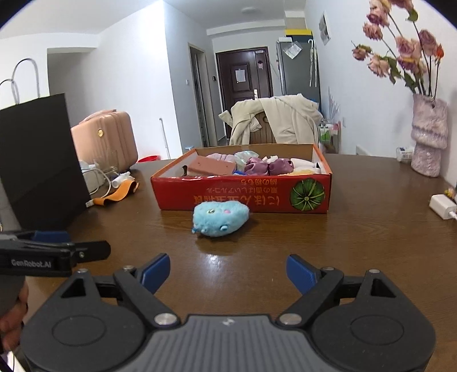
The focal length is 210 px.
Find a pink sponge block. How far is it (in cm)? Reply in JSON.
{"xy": [205, 167], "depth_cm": 46.5}
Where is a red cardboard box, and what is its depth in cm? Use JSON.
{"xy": [281, 194], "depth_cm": 33.1}
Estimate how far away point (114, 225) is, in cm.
38.5
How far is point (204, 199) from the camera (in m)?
0.373
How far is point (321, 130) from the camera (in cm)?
171.5
